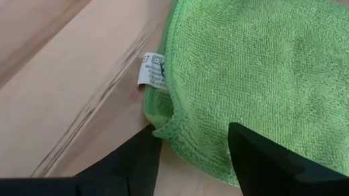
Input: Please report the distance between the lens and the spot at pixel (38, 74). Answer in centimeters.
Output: 10.8 centimeters
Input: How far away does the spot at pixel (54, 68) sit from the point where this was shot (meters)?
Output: 0.111 meters
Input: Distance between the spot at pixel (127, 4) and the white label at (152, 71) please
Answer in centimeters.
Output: 5.0 centimeters
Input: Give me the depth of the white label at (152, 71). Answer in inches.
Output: 4.6 inches
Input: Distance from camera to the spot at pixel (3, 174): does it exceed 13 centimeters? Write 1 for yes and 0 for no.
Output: 0
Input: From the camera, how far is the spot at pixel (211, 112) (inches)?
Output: 4.6 inches
